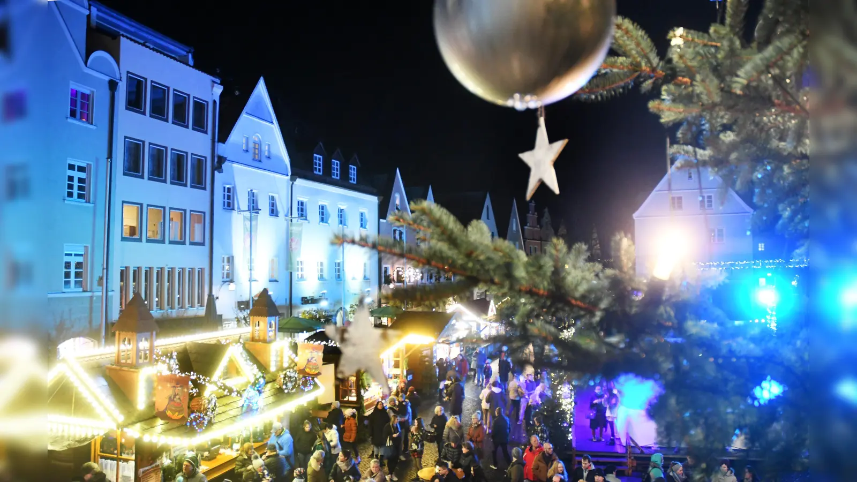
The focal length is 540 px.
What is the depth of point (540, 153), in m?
2.36
